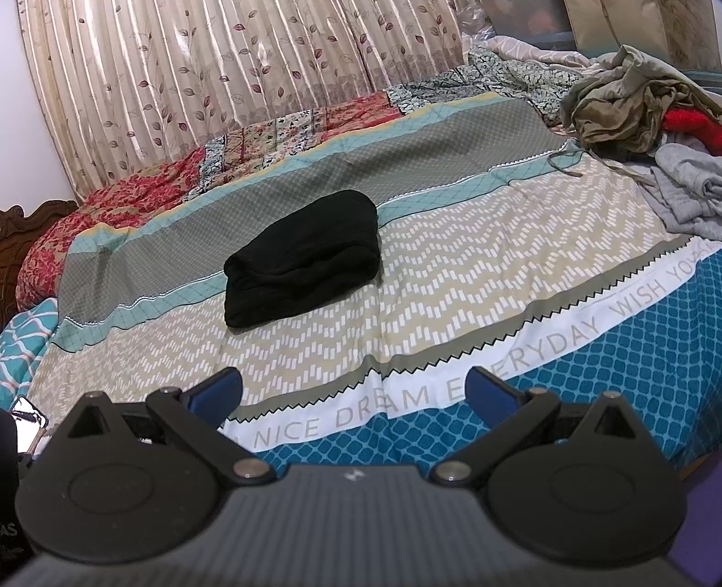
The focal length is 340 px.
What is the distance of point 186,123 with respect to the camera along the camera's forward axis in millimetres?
1177

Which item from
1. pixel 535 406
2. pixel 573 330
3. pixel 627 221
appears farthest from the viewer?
pixel 627 221

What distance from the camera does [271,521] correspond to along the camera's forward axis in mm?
43

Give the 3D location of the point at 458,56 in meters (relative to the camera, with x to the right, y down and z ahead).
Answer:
(0.433, -1.028, 1.191)

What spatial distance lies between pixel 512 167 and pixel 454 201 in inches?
5.75

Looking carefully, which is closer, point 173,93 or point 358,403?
point 358,403

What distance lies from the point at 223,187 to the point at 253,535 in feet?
2.747

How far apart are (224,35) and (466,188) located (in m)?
1.230

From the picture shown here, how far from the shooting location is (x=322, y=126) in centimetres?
101.9

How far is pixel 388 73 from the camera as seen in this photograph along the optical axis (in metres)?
1.218

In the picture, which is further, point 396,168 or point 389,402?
point 396,168

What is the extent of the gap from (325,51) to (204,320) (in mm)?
1219

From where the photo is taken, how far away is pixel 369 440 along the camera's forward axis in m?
0.224

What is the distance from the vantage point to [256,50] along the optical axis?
107.9cm

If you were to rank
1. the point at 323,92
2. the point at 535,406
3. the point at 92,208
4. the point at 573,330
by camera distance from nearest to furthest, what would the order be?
the point at 535,406, the point at 573,330, the point at 92,208, the point at 323,92

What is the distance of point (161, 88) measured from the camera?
108.2cm

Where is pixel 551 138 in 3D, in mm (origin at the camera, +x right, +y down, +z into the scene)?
(391, -312, 569)

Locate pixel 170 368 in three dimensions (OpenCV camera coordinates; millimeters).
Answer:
(-253, 101, 398)

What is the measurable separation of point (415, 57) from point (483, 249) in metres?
1.260

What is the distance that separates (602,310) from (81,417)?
1.039ft

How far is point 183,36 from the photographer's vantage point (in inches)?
38.17

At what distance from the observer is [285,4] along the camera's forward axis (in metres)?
0.988

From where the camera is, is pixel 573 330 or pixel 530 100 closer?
pixel 573 330
